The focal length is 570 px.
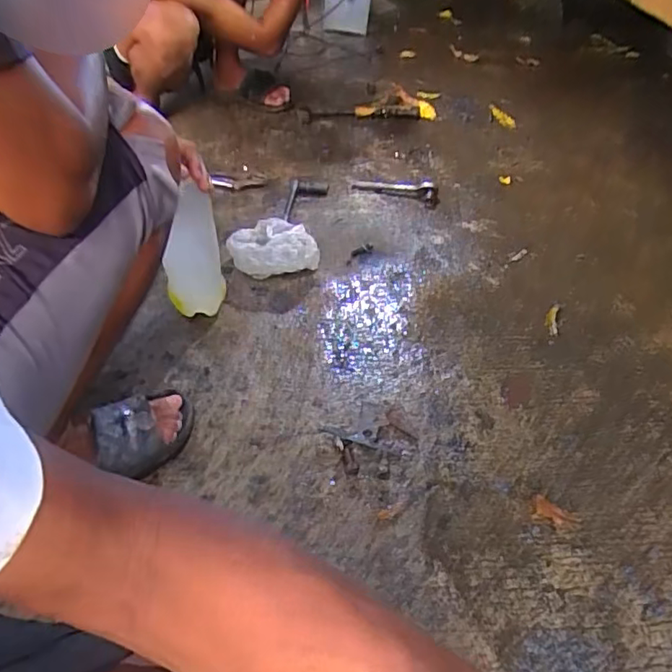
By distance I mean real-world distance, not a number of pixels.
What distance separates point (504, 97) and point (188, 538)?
4.721ft

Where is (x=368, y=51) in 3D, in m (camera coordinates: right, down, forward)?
(0.090, -0.742, 1.516)

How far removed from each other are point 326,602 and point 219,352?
2.221 feet

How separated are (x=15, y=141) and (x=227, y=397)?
46.8 centimetres

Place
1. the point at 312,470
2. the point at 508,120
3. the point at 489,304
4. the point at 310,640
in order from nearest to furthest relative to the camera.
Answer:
the point at 310,640
the point at 312,470
the point at 489,304
the point at 508,120

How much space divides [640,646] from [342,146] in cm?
114.9

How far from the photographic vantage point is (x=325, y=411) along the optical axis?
836mm

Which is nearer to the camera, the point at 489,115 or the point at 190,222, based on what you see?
the point at 190,222

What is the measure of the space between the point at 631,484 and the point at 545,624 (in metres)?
0.241

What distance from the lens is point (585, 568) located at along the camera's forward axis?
66.1 centimetres

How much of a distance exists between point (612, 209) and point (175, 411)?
3.320ft

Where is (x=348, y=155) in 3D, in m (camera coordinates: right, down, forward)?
(0.034, -0.414, 1.328)

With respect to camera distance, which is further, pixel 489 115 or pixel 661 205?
pixel 489 115

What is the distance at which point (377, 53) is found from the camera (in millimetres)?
1510

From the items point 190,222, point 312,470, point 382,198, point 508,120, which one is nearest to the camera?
point 312,470

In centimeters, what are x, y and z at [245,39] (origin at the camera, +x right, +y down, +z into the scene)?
(-17.6, -59.2, 118.6)

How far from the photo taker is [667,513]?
2.310ft

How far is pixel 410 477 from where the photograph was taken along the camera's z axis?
74.8 centimetres

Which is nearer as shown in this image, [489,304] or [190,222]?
[190,222]

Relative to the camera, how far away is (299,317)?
0.983 m

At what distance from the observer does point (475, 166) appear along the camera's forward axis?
1.267 metres

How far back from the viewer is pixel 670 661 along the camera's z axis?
58.2 centimetres

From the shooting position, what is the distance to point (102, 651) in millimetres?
324
